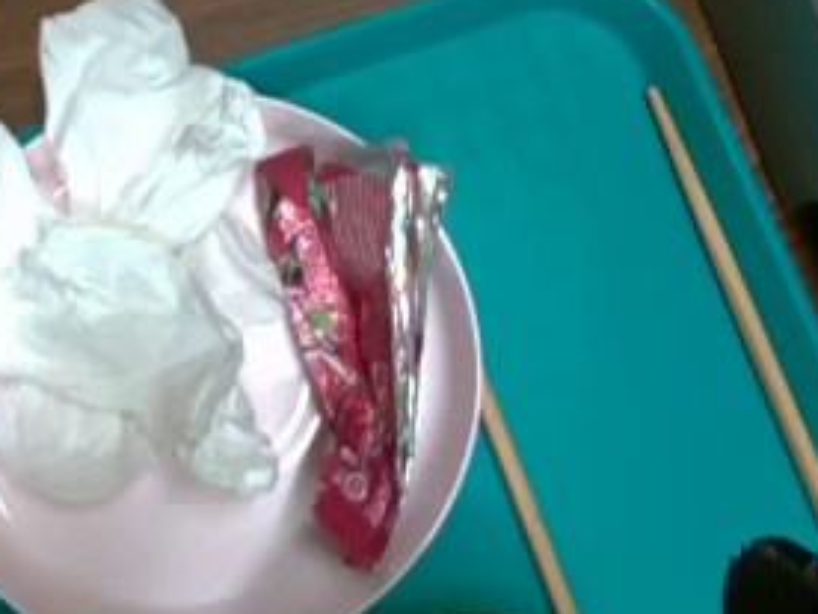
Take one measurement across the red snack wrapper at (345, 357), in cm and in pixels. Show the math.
True size ~ 11.8 cm
Endpoints: (339, 546), (353, 164)
Size in the image = sqrt((353 - 339)**2 + (546 - 164)**2) = 382 px
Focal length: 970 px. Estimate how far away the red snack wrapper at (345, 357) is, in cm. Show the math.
Distance from the camera = focal length * true size / size in the image = 970 * 11.8 / 382 = 30.0 cm
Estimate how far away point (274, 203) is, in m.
0.33
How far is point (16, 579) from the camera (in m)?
0.30
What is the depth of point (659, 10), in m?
0.35
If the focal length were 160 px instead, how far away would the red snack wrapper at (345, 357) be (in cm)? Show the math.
Distance from the camera = focal length * true size / size in the image = 160 * 11.8 / 382 = 4.9 cm
